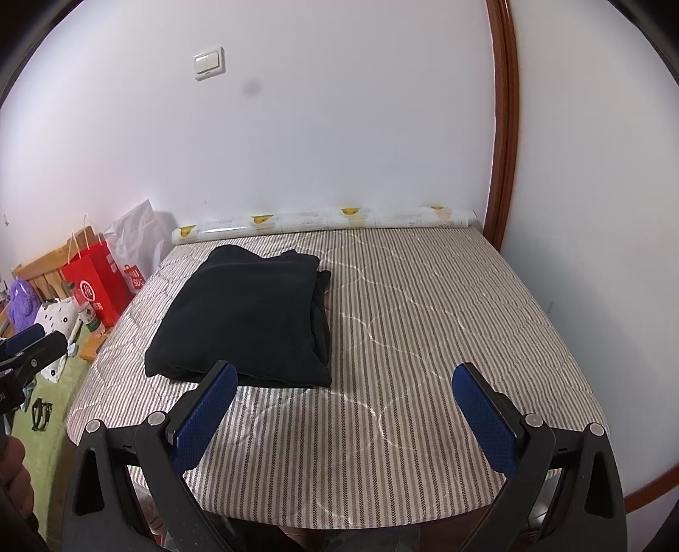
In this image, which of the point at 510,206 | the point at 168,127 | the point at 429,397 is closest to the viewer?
the point at 429,397

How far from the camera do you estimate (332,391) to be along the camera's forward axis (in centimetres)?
31.5

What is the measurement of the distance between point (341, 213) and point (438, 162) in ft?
1.050

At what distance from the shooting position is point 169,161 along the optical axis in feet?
1.876

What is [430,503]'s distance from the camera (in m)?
0.193

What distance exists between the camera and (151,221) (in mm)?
633

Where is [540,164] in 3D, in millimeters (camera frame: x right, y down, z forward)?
(516, -324, 472)

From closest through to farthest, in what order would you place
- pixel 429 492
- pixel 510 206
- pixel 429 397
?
pixel 429 492
pixel 429 397
pixel 510 206

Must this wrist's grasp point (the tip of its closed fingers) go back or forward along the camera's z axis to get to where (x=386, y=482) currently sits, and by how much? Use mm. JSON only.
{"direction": "forward", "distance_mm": 90}

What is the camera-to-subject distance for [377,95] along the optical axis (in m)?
0.541

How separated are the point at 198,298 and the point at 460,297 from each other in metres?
0.451

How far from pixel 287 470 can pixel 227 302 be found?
0.252 m

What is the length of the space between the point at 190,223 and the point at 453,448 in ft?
2.888

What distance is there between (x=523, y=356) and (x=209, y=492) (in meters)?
0.471

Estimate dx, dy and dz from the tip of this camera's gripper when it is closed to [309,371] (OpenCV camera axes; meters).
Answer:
(-0.040, 0.062, 0.168)

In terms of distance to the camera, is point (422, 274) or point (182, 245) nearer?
point (422, 274)

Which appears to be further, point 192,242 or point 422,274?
point 192,242

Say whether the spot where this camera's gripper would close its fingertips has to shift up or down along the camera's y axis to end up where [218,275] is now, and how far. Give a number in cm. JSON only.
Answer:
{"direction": "up", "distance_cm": 5.9}

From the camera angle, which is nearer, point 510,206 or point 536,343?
point 536,343

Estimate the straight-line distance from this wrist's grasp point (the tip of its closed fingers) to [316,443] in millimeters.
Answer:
195

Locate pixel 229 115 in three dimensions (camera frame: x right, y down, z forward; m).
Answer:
(-0.297, -0.455, 0.525)

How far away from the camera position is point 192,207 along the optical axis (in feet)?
2.253

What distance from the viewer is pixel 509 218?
664 mm

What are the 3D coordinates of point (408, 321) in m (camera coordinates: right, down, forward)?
(0.107, 0.053, 0.409)

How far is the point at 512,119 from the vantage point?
1.647ft

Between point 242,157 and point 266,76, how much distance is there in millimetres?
238

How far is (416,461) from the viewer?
0.236 metres
